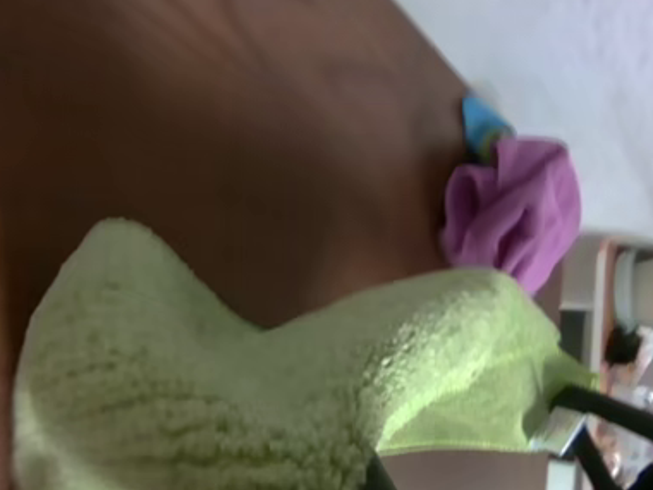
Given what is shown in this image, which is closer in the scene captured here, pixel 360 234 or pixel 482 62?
pixel 360 234

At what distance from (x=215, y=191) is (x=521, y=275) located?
384 millimetres

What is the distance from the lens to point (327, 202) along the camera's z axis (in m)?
0.42

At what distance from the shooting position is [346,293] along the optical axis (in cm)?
43.7

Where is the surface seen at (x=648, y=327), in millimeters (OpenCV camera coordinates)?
(740, 190, 1263)

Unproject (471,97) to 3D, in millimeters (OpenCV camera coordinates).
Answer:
(157, -160, 612)

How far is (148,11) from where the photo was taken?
0.961ft

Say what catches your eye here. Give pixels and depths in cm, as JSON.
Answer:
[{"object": "purple cloth", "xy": [518, 210], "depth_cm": 53.1}]

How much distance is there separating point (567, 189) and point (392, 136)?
0.23 m

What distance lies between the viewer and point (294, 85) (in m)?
0.39

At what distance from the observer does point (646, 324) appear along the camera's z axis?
125.1 cm

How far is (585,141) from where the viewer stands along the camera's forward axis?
793 millimetres

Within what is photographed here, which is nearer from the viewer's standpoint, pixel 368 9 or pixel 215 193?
pixel 215 193

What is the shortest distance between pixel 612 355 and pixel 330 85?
1.12 metres

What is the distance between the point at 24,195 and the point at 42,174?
1.2cm

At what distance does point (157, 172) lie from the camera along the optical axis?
0.30m

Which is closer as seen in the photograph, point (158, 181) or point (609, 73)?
point (158, 181)

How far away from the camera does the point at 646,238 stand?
121.0 cm
